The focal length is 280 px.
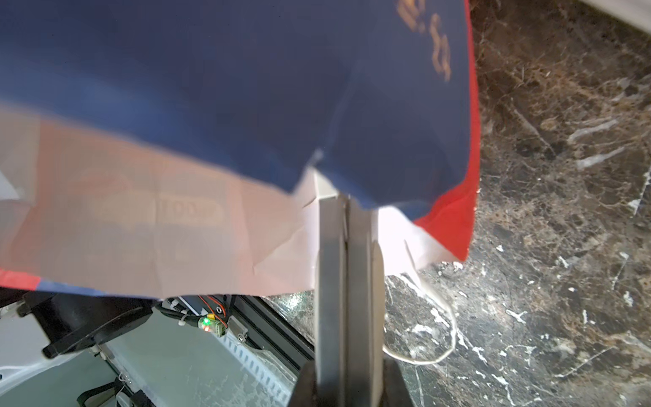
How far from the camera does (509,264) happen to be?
0.656ft

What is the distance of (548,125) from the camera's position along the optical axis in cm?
16.9

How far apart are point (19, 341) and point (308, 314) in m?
0.277

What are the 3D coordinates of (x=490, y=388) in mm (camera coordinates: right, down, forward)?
(146, 153, 231)

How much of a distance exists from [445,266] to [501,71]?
13.9 cm

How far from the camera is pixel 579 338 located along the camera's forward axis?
186 millimetres

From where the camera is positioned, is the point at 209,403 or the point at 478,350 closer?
the point at 478,350

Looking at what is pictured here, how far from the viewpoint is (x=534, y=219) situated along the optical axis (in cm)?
18.5

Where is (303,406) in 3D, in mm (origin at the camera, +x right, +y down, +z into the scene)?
(-5, 49, 71)

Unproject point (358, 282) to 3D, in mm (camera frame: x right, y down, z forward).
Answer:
(10, 21, 77)

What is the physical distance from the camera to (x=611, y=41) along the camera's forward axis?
5.74 inches

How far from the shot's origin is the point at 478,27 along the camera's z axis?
17.8cm

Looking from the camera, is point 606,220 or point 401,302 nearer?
point 606,220

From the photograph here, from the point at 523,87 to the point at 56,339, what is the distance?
460 millimetres

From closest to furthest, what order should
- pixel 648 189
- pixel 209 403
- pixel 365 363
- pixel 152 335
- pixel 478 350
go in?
1. pixel 365 363
2. pixel 648 189
3. pixel 478 350
4. pixel 209 403
5. pixel 152 335

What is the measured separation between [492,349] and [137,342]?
677 mm

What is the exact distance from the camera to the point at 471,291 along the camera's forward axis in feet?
0.722

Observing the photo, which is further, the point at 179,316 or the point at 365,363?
the point at 179,316

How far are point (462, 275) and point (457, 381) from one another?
0.103m

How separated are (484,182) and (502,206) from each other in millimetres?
21

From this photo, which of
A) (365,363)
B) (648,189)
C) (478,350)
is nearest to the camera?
(365,363)

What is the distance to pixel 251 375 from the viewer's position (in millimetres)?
421

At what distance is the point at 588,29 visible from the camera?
0.492ft
